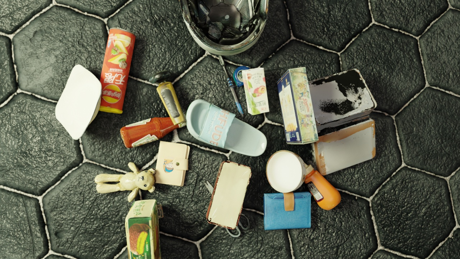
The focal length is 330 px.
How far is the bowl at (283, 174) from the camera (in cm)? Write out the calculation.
Edge pixels: (286, 150), (286, 193)
Real size across the line of sight ≈ 11.7 cm
Size in pixels = 193 − 150 = 43 px
Depth = focal length × real size / size in pixels = 330 × 11.7 / 43 = 89.8 cm
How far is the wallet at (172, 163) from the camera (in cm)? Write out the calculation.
Edge pixels: (174, 142), (169, 184)
Real size across the line of sight ≈ 11.5 cm
Size in pixels = √((174 − 169)² + (184 − 142)²) = 42 px
Depth = focal length × real size / size in pixels = 330 × 11.5 / 42 = 90.4 cm
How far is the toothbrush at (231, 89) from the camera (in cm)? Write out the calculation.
Edge pixels: (218, 55), (243, 115)
Real size across the line of sight ≈ 18.4 cm
Size in pixels = √((243 − 218)² + (115 − 55)²) = 65 px
Depth = focal length × real size / size in pixels = 330 × 18.4 / 65 = 93.4 cm
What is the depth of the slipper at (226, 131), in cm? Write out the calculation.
Edge pixels: (186, 113), (265, 149)
Real size across the line of sight ≈ 23.2 cm
Size in pixels = √((265 − 186)² + (149 − 113)²) = 87 px
Depth = focal length × real size / size in pixels = 330 × 23.2 / 87 = 88.0 cm
